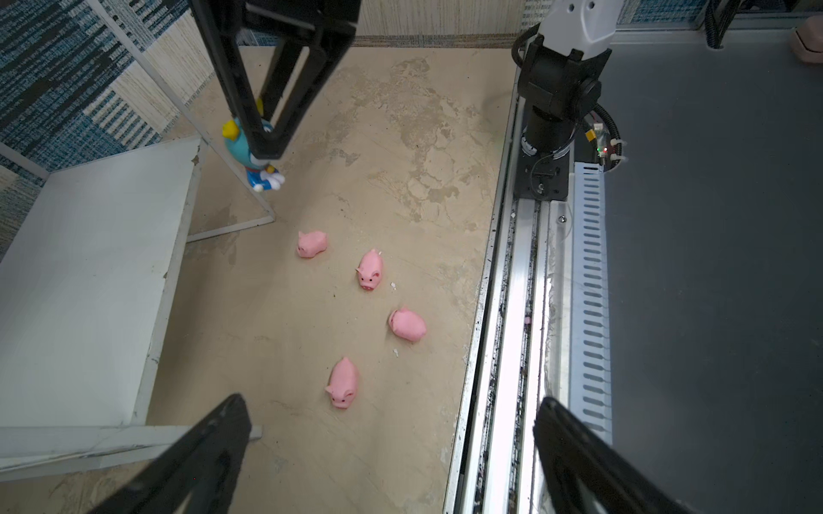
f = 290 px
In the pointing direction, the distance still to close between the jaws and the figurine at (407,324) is 0.202 m.
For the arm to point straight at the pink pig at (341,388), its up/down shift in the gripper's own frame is 0.182 m down.
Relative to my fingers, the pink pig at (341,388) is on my left.
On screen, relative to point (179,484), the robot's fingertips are higher.
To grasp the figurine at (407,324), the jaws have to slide right.
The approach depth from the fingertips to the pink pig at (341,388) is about 0.157 m.
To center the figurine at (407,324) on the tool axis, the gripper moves 0.017 m right and 0.137 m down.
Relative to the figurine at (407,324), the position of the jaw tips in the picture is lower.
